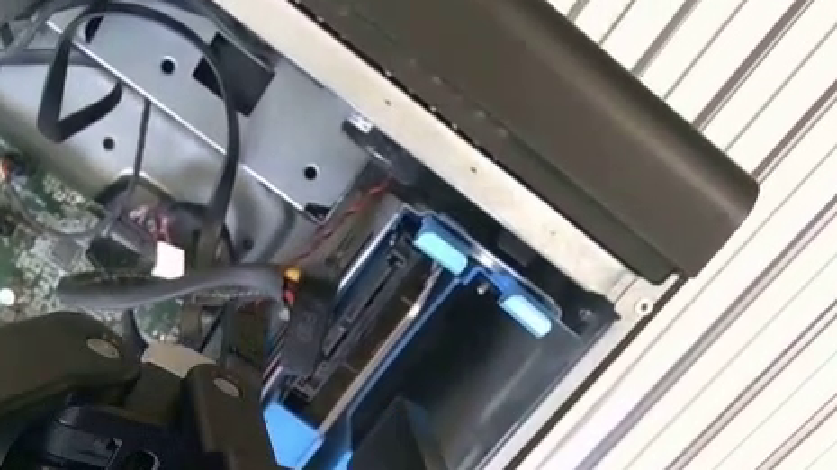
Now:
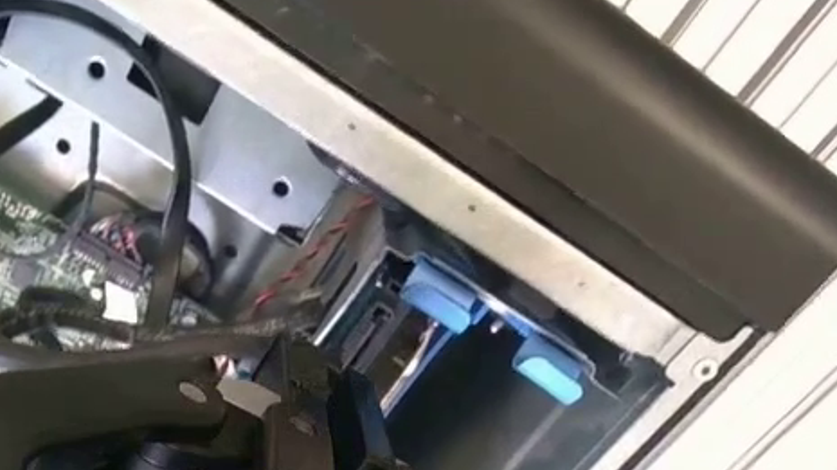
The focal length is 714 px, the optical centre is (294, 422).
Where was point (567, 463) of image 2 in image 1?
[537, 392]
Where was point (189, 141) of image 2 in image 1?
[240, 127]
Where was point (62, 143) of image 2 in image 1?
[108, 141]
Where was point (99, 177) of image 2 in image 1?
[141, 172]
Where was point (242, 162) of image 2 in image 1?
[279, 151]
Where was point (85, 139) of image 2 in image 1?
[134, 135]
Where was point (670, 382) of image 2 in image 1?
[617, 316]
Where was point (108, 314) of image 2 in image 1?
[158, 268]
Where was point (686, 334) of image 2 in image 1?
[630, 277]
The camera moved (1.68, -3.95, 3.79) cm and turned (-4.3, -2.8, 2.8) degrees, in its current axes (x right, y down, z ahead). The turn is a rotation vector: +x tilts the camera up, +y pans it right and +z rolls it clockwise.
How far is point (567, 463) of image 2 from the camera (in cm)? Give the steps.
Same point in image 1: (537, 392)
Lens distortion: small
Without the rotation = (537, 392) rotated by (4.3, 2.8, -2.8) degrees = (575, 324)
Parallax in y = 324 − 463 = -139 px
Pixels from centre = 324 − 422 = -98 px
Depth = (focal length × move down − pixels from centre × move ahead) ÷ parallax = (714 × (-3.95) − (-98) × 3.79) ÷ (-139) = (-2820.3 − (-371.42)) ÷ (-139) = -2448.88 ÷ (-139) = 17.6 cm
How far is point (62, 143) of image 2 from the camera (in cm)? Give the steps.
Same point in image 1: (108, 141)
Lens distortion: small
Without the rotation = (108, 141) rotated by (4.3, 2.8, -2.8) degrees = (124, 90)
Parallax in x = 124 − 62 = 62 px
Pixels from centre = 124 − 294 = -170 px
Depth = (focal length × move right − pixels from centre × move ahead) ÷ parallax = (714 × 1.68 − (-170) × 3.79) ÷ 62 = (1199.52 − (-644.3)) ÷ 62 = 1843.82 ÷ 62 = 29.7 cm
